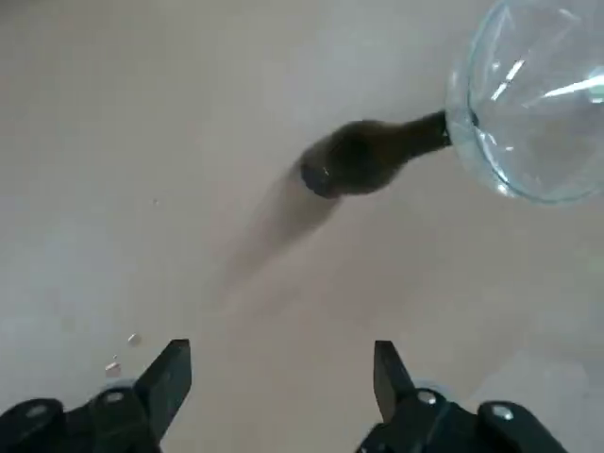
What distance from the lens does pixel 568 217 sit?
667mm

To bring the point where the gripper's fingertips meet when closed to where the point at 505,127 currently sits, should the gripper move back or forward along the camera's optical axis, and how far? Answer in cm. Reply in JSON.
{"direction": "forward", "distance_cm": 5.4}

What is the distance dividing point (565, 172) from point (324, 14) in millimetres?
444

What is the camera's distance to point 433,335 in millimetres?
606

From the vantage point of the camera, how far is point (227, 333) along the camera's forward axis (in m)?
0.517

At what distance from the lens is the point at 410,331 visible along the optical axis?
593mm

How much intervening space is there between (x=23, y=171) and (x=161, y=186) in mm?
160

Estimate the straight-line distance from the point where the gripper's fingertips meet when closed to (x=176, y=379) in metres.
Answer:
0.046

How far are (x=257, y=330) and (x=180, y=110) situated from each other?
0.322m

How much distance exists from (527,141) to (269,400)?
479 millimetres

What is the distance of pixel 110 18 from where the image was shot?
0.460 meters

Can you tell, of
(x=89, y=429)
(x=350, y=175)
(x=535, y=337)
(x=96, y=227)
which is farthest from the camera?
(x=535, y=337)

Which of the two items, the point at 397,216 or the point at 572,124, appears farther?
the point at 397,216

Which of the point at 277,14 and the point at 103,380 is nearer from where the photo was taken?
the point at 103,380

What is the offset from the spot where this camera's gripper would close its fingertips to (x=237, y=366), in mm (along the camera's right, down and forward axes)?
(-87, 143, 367)

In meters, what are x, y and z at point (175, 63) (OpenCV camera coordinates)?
(-0.170, -0.223, 0.482)

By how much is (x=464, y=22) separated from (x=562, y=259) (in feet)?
1.486

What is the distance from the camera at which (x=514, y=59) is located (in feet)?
0.676

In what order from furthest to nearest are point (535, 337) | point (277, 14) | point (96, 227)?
point (535, 337) → point (277, 14) → point (96, 227)

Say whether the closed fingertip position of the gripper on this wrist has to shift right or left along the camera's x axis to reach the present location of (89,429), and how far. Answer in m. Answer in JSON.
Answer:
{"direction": "left", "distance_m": 0.044}

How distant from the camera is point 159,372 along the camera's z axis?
0.380 ft

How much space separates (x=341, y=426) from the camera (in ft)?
1.867

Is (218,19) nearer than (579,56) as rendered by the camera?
No

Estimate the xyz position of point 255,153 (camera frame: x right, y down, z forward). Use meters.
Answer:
(-0.068, -0.110, 0.515)

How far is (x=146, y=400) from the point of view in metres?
0.108

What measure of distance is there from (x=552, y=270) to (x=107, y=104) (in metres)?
0.770

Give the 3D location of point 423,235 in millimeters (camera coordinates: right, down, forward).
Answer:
(193, 6, 592)
